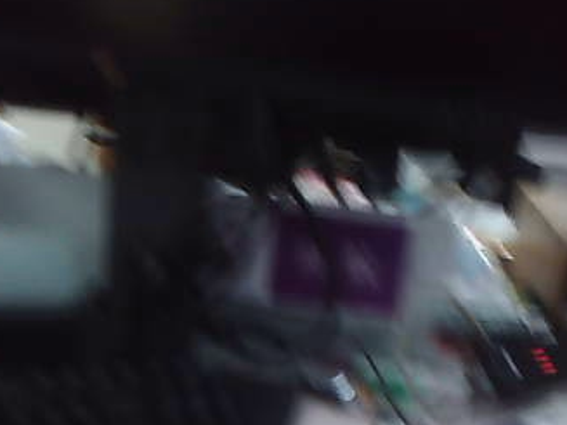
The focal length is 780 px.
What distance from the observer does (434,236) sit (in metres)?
0.640

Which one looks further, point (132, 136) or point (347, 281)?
point (347, 281)

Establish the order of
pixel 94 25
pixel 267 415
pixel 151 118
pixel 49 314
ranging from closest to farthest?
pixel 94 25, pixel 151 118, pixel 267 415, pixel 49 314

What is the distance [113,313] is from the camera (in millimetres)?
592

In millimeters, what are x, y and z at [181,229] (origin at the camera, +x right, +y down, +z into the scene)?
(-75, 13, 579)

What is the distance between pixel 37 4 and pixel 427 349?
41.7 cm

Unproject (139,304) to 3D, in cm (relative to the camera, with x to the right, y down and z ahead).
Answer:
(-10.9, 7.0, 59.1)

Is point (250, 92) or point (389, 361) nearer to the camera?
point (250, 92)

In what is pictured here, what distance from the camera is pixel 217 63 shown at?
0.461m

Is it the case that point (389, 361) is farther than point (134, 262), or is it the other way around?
point (389, 361)

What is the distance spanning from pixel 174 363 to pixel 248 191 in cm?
14.9

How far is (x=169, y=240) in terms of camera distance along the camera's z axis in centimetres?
57.9

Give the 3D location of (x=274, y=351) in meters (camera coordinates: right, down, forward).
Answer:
(-0.007, 0.118, 0.661)

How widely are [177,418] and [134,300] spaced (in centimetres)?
11.2

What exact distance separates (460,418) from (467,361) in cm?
5.9

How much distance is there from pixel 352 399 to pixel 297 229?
0.505ft

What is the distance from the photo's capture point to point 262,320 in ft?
2.160

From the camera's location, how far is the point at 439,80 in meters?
0.477

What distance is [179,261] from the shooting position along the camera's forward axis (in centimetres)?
58.5

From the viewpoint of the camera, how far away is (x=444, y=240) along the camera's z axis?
64.1 centimetres

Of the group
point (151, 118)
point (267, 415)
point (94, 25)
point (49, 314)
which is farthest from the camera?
point (49, 314)

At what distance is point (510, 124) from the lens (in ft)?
1.592

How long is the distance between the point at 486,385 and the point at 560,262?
5.56 inches
